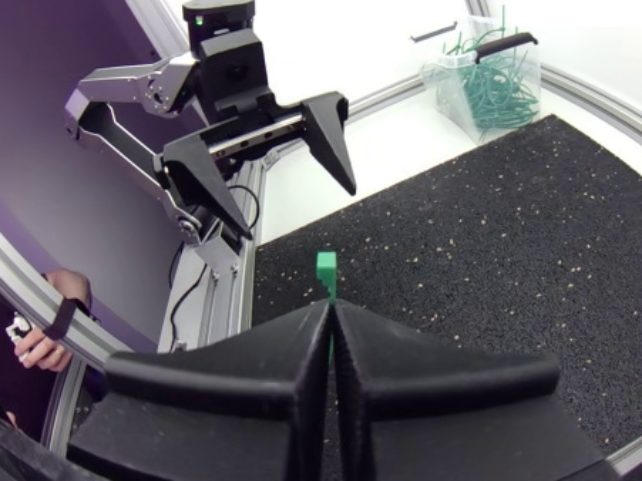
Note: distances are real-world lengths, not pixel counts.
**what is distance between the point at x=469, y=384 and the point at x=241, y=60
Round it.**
23 cm

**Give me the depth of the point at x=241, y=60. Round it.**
20 cm

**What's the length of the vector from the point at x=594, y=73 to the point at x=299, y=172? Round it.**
67 cm

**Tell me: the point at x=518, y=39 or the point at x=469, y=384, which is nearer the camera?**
the point at x=469, y=384

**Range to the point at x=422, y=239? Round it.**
40 cm

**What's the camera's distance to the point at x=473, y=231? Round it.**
37 cm

